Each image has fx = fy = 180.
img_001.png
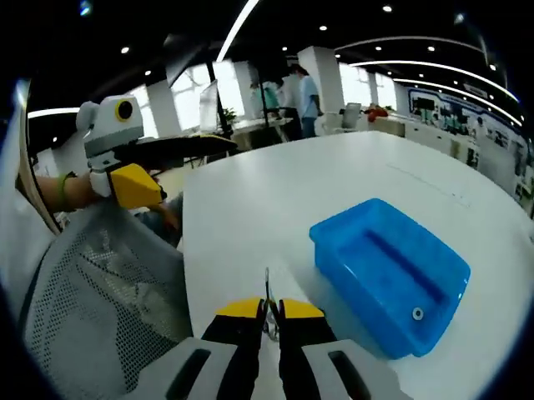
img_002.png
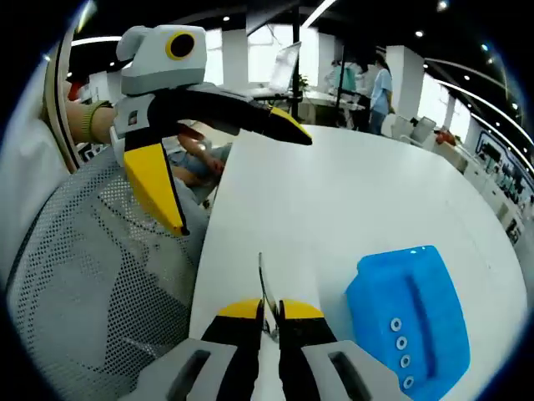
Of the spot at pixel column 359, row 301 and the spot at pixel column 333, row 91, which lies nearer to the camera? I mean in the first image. the spot at pixel column 359, row 301
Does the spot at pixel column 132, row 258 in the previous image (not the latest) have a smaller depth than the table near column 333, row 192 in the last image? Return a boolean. true
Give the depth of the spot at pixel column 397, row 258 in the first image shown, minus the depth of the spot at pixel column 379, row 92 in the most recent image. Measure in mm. -1201 mm
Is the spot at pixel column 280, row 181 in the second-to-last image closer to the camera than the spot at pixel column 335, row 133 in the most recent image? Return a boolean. true
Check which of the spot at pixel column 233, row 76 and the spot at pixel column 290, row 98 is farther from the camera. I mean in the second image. the spot at pixel column 233, row 76
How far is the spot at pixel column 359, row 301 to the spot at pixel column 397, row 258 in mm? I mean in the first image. 96 mm
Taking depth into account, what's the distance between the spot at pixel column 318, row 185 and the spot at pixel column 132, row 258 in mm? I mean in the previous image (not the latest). 359 mm
